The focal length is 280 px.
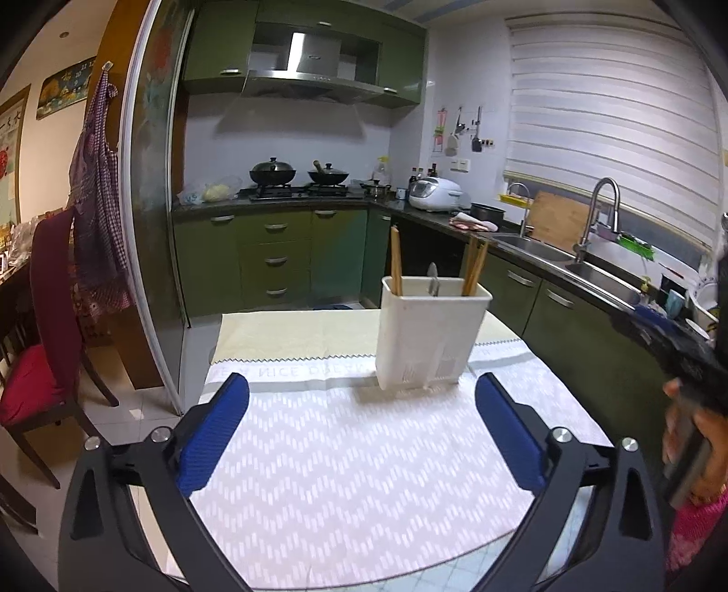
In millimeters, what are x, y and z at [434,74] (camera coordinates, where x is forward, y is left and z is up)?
(1675, -599, 1824)

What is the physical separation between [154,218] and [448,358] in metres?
1.39

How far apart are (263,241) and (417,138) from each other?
1446 millimetres

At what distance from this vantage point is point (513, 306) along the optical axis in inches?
38.36

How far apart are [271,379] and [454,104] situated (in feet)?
7.10

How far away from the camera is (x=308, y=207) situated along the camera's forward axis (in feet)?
5.50

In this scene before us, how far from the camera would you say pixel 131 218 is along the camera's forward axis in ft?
2.18

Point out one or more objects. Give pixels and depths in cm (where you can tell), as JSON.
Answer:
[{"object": "white utensil holder", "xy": [432, 333], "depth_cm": 35.5}, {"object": "red-cushioned chair", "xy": [41, 364]}, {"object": "metal utensil", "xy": [435, 280], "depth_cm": 38.1}]

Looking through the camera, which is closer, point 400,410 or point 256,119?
point 400,410

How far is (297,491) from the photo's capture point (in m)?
0.24

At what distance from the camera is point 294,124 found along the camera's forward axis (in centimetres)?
185.1

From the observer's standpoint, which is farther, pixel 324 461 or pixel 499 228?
pixel 499 228

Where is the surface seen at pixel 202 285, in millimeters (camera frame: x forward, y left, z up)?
(1591, 1016, 90)

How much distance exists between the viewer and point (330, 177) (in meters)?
1.85

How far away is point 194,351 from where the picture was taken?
146.8cm

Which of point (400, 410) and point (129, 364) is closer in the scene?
point (400, 410)

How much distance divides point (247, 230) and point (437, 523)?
1.68 meters

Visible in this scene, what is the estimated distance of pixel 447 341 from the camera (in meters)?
0.37
